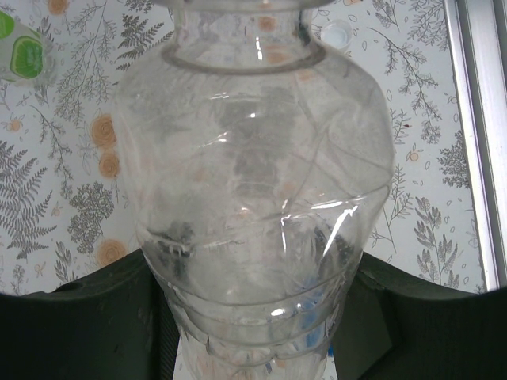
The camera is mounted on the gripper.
- Would lifting the loose cap at 337,33 straight up in the picture leave it on the left side of the image?
= no
- After the wrist spins the camera half a turn around its viewing axis, where would the loose cap at 337,33 be relative to the plain colourless bottle at 253,182: right or left?
= left
